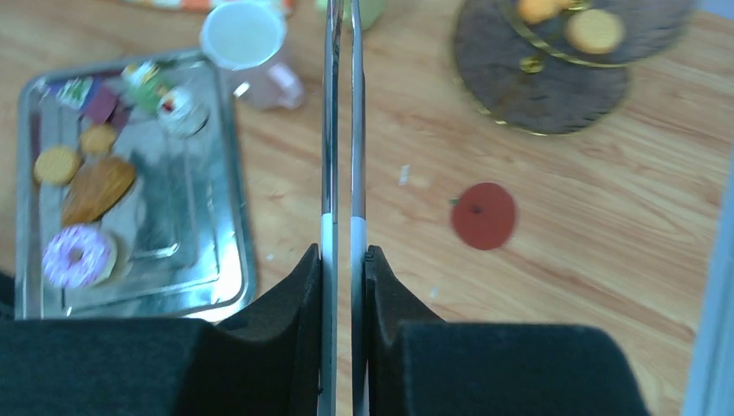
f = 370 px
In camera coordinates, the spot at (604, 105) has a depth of 466 millimeters.
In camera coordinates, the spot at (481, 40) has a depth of 484 millimeters.
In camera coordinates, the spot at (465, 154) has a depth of 467 millimeters.
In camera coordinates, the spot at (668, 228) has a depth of 449 millimeters.
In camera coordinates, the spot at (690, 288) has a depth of 431 millimeters.
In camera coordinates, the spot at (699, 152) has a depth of 474 millimeters.
